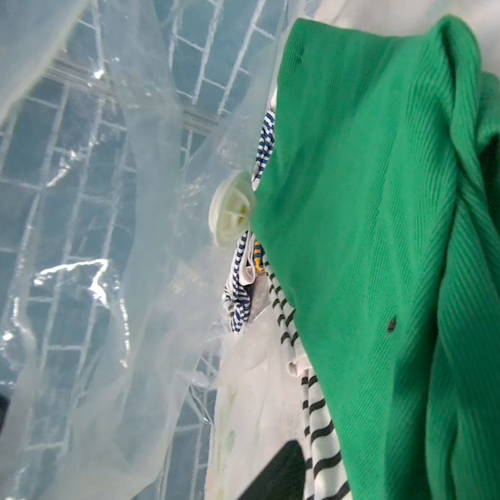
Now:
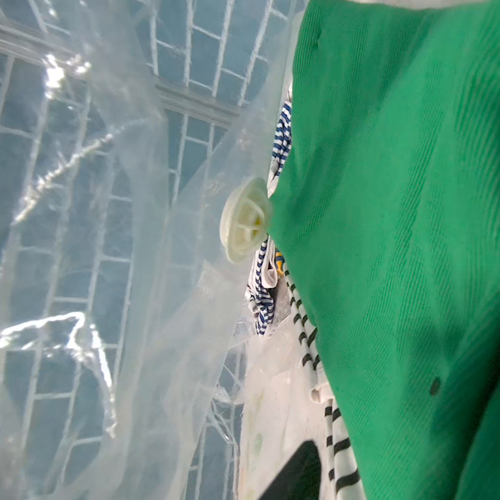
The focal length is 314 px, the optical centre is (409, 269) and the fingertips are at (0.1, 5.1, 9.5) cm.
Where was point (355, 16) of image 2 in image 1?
[334, 38]
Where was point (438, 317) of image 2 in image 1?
[397, 271]
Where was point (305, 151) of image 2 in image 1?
[287, 152]
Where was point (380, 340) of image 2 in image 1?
[352, 305]
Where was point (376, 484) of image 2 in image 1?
[346, 419]
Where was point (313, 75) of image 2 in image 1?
[296, 86]
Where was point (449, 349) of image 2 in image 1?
[405, 292]
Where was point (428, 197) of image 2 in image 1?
[389, 178]
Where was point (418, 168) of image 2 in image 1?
[384, 159]
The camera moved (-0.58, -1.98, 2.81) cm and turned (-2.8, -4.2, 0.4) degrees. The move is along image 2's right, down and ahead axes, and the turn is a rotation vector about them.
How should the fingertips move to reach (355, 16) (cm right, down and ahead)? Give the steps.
In image 1: (334, 38)
Lens distortion: small
With the camera's turn undone = (334, 38) rotated by (2.8, 4.2, -0.4) degrees = (354, 18)
Shift in y = 18 - 16 = 2 px, too small to triangulate
Depth by eye ≈ 17.5 cm
Right of the camera ≈ -3.1 cm
Down from the camera ≈ -13.2 cm
From the fingertips = (right, down, depth) - fingertips = (-3.1, -13.2, 17.5) - (0.1, 5.1, 9.5) = (-3.2, -18.3, 8.0) cm
Would closing now pinch that exact spot? no
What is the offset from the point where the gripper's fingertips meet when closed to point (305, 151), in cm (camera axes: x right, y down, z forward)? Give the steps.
In image 1: (287, 152)
Lens distortion: small, but non-square pixels can throw off triangulation
Depth by eye ≈ 22.3 cm
Right of the camera ≈ -7.4 cm
Down from the camera ≈ -7.9 cm
From the fingertips = (right, down, depth) - fingertips = (-7.4, -7.9, 22.3) - (0.1, 5.1, 9.5) = (-7.5, -13.0, 12.8) cm
Would closing now pinch that exact spot? no
